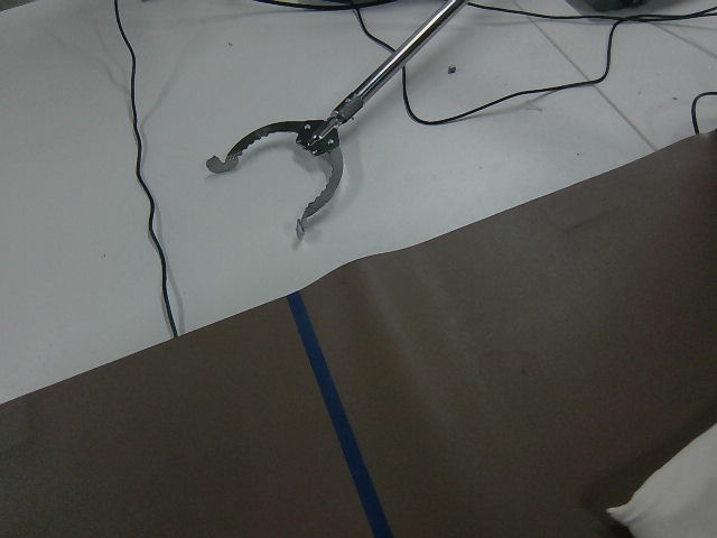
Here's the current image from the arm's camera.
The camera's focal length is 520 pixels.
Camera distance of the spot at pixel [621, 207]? About 39.3 cm.
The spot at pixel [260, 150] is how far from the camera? About 59.1 cm.
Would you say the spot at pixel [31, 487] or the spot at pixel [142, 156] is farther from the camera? The spot at pixel [142, 156].
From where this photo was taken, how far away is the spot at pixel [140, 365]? About 35.8 cm.
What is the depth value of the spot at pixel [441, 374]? About 33.9 cm.
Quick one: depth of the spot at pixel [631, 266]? About 36.8 cm.
